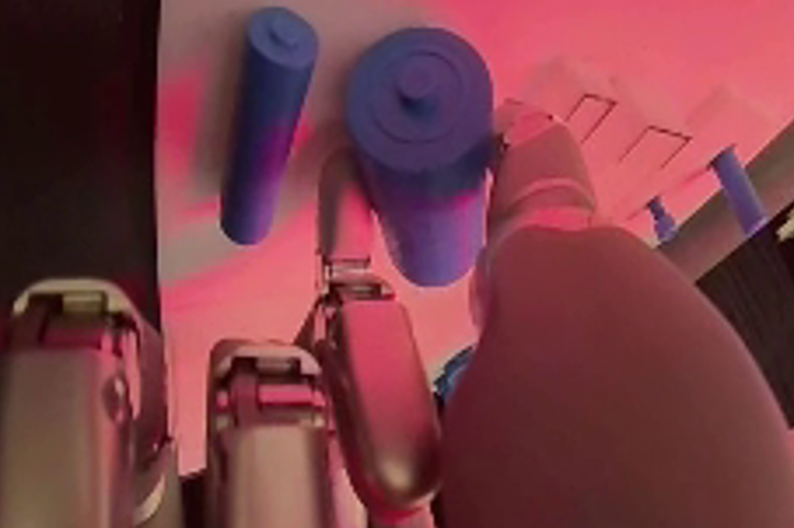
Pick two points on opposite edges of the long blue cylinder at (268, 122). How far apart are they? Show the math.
Real size ≈ 4.8 cm
Edge pixels: (250, 244), (286, 13)
Size in pixels = √((286 - 250)² + (244 - 13)²) = 234 px
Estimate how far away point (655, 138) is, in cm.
15.4
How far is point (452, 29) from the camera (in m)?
0.108
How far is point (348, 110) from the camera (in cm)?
10.1
